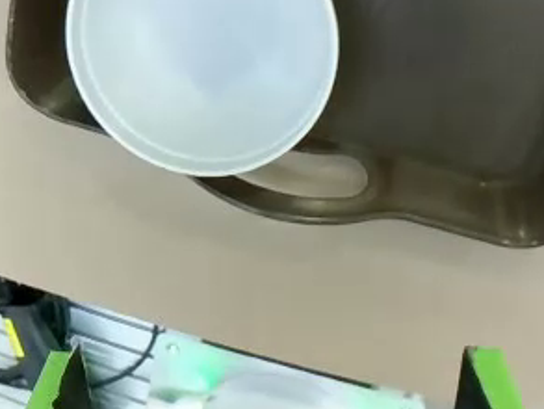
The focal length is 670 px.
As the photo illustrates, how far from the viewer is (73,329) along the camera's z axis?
1.995 feet

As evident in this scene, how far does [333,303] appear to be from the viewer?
0.369 metres

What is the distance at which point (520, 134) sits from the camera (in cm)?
30.9

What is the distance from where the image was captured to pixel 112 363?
61.4 cm

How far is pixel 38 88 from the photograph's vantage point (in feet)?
1.044

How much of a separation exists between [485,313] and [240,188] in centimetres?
15.5

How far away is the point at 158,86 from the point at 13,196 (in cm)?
13.1

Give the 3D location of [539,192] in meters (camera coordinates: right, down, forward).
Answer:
(0.131, -0.005, 0.314)

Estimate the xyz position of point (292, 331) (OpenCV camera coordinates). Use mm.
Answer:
(12, 73, 381)

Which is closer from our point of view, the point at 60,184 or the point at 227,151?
the point at 227,151

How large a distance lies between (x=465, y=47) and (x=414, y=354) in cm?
17.7

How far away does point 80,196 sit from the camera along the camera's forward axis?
36.6 cm

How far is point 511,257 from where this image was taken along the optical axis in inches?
13.36

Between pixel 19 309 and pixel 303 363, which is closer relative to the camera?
pixel 303 363

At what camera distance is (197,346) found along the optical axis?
568 millimetres

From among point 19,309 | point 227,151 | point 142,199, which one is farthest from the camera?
point 19,309

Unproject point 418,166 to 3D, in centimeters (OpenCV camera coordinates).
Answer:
(7.2, -1.8, 32.4)

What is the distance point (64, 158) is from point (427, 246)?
7.92 inches

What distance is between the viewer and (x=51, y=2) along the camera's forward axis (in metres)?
0.310

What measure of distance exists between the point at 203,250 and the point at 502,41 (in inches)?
7.49

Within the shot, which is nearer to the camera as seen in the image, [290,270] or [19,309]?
[290,270]

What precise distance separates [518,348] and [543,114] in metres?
0.140

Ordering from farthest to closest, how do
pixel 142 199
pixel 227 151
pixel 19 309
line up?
pixel 19 309, pixel 142 199, pixel 227 151
